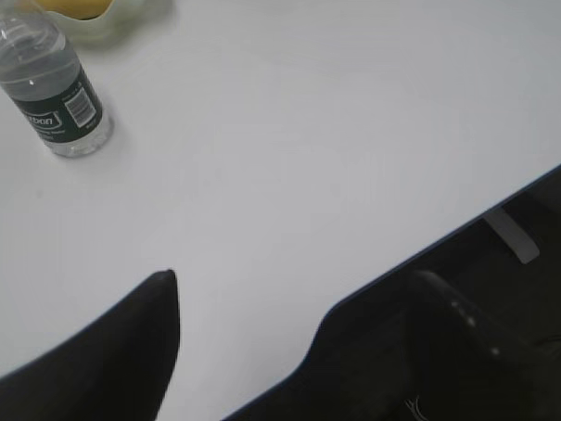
* **wrist frame vert delta from the gripper axis to the bottle:** up: 4.2cm
* **the bottle lateral side vs the fingertips:** left
* **TCP approach distance the bottle:** 22.8cm
